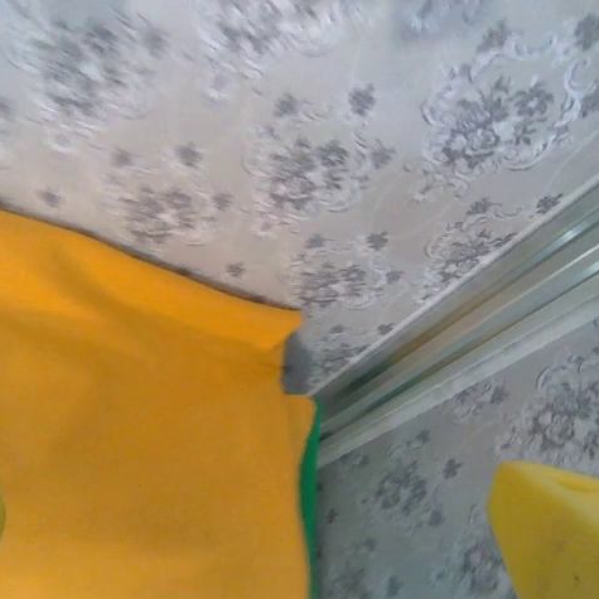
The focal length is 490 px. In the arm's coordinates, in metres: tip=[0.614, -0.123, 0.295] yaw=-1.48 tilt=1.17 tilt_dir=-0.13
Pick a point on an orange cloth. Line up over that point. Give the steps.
Orange cloth: at (14, 347)
Going straight down, the gripper lands: below the image
Error right in the image ≈ -0.054 m
Error up in the image ≈ 0.116 m
Image right, in the arm's axes = (cos(yaw), sin(yaw)) = (cos(-1.48), sin(-1.48)) = (0.091, -0.996)
Image up, in the arm's axes = (-sin(yaw), cos(yaw)) = (0.996, 0.091)
Move = error right × image right + error up × image up = -0.054 × (0.091, -0.996) + 0.116 × (0.996, 0.091) = (0.111, 0.064) m
Goal = tip + move = (0.614, -0.123) + (0.111, 0.064) = (0.725, -0.059) m
Length of the move = √(0.111² + 0.064²) = 0.128 m
Lined up to begin with (within 0.02 m)? 0.128 ≥ 0.02, so no
